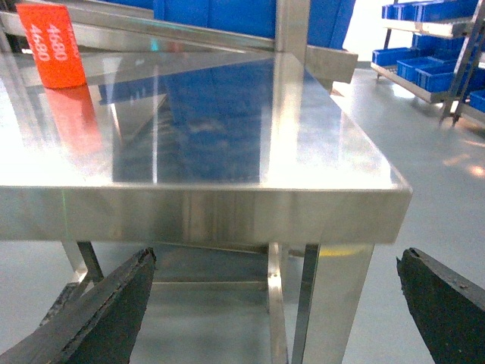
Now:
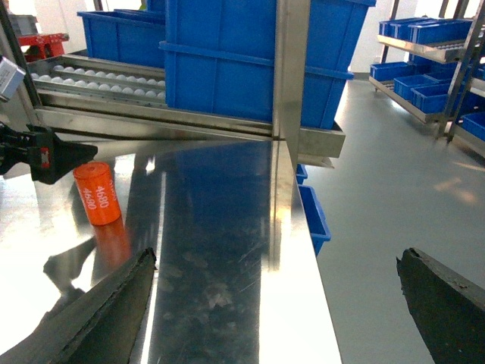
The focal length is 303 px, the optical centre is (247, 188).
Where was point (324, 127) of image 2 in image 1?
[334, 47]
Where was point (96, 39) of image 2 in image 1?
out of view
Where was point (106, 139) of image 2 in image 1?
[84, 54]
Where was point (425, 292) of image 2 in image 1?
on the gripper
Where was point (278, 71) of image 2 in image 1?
out of view
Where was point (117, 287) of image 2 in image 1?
on the gripper
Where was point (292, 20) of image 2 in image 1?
out of view
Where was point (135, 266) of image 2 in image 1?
on the gripper
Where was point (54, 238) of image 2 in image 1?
out of view
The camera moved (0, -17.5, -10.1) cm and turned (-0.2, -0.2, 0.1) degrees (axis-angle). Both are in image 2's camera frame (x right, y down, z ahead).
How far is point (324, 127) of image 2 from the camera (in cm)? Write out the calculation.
Same point in image 1: (334, 47)
Lens distortion: small
Corrected for the turn = (334, 47) rotated by (0.2, 0.2, -0.1) degrees = (335, 45)
Shift in y = 45 − 127 = -82 px
Pixels from centre = 45 − 188 = -143 px
Depth = (focal length × move down − pixels from centre × move ahead) ÷ shift = (303 × (-17.5) − (-143) × (-10.1)) ÷ (-82) = (-5302.5 − 1444.3) ÷ (-82) = -6746.8 ÷ (-82) = 82.3 cm
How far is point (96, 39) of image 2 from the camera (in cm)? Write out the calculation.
Same point in image 1: out of view, so can't triangulate
Estimated depth ≈ 112.5 cm
